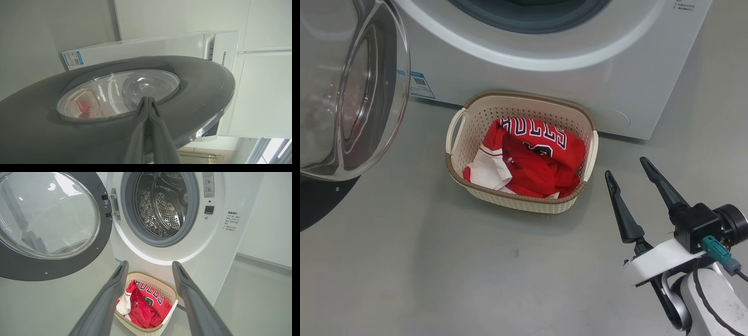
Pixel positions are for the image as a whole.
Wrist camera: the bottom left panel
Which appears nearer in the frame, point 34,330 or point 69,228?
point 69,228

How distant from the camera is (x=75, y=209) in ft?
1.23

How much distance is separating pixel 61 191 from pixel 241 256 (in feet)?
3.47

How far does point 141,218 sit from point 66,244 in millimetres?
313

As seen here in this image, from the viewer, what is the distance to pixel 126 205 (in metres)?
0.46

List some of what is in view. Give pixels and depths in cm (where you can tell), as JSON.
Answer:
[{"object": "clothes", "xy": [148, 306], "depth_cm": 43.6}, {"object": "open door", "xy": [68, 267]}, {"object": "bare steel drum", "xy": [164, 206], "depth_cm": 69.3}]

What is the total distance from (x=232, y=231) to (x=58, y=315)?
2.446ft

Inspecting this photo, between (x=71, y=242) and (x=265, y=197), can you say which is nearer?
(x=71, y=242)

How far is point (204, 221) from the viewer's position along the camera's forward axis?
11.85 inches

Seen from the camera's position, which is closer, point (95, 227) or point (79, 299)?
point (95, 227)

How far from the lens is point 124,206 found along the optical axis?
0.46 m

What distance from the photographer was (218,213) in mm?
267

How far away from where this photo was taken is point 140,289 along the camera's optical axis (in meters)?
0.45

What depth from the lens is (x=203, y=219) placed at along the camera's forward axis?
30.0 centimetres

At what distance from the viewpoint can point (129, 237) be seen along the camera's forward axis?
1.734 feet

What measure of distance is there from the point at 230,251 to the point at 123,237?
420 millimetres

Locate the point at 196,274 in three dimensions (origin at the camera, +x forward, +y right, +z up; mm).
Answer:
(372, 170, -73)

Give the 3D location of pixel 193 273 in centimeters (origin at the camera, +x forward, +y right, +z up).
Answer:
(37.7, 16.2, -7.0)
